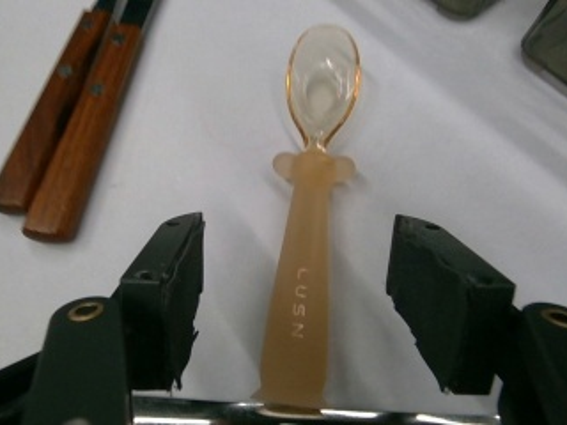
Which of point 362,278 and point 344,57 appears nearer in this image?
point 362,278

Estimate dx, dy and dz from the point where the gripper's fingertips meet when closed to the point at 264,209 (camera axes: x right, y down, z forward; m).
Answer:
(-0.008, -0.007, 0.021)

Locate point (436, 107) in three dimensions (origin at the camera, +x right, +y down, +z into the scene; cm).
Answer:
(5.8, -4.0, 14.9)

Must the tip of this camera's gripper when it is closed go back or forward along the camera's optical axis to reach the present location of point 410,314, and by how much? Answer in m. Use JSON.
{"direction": "back", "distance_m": 0.025}

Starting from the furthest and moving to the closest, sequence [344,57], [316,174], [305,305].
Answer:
[344,57]
[316,174]
[305,305]

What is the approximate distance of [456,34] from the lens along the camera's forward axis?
163 mm

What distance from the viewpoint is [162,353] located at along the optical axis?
6.6 cm

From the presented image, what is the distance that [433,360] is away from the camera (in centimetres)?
7.8

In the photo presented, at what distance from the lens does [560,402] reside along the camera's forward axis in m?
0.051

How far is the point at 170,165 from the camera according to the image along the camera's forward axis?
0.142 metres

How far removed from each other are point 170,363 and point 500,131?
0.449ft

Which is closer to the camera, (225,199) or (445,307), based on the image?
(445,307)

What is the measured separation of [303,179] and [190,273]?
5.9cm

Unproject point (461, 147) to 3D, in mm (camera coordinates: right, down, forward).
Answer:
(63, -23, 142)

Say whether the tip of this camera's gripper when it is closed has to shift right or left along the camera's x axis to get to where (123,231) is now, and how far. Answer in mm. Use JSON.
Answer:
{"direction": "left", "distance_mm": 58}

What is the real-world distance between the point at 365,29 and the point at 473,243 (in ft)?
0.327

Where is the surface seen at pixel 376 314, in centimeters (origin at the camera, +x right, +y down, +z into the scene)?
(2.8, 3.1, 11.9)

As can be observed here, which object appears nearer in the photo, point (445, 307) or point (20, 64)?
point (445, 307)

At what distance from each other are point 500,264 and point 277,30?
126 millimetres

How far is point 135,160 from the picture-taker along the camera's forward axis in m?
0.143

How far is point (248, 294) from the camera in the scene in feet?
0.399

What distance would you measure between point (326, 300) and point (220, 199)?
0.052 meters

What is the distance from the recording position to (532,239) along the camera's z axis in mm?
127

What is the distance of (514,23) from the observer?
0.540ft

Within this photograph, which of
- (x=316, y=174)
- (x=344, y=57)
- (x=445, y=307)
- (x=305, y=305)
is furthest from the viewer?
(x=344, y=57)

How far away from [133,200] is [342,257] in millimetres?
76

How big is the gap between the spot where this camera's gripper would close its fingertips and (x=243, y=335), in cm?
3.4
